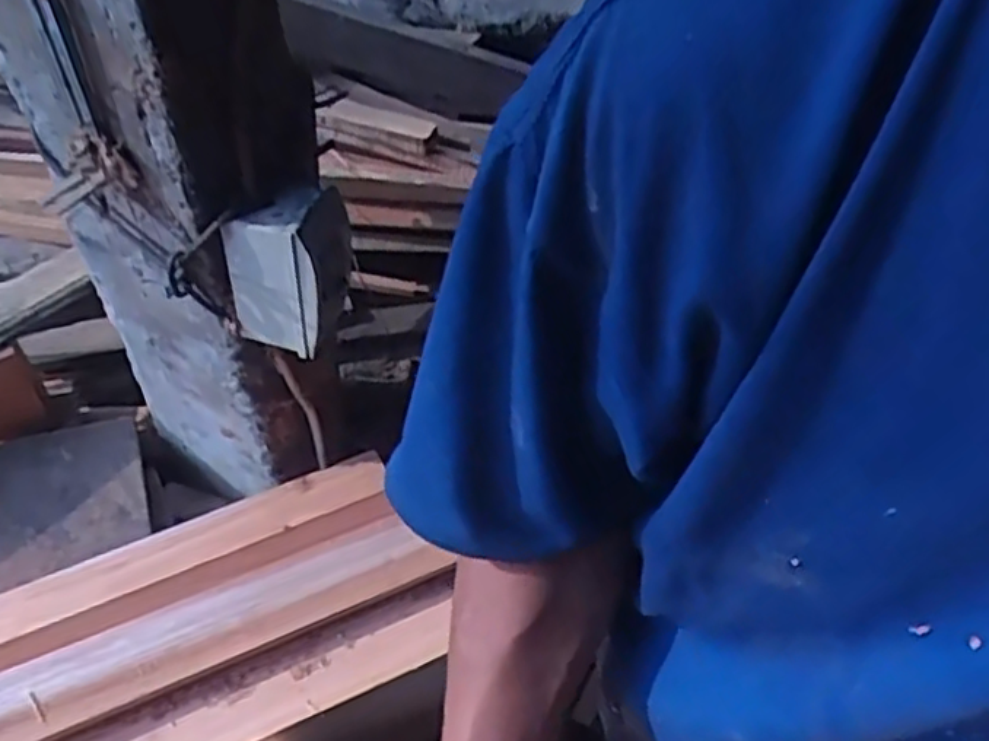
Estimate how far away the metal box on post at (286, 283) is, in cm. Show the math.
Opposite edges: (306, 188), (306, 359)
Real span ≈ 13.6 cm
Span in pixels = 359 − 188 = 171 px
Focal length ≈ 870 px
Distance = focal length × real span ÷ span in pixels = 870 × 13.6 ÷ 171 = 69.2 cm
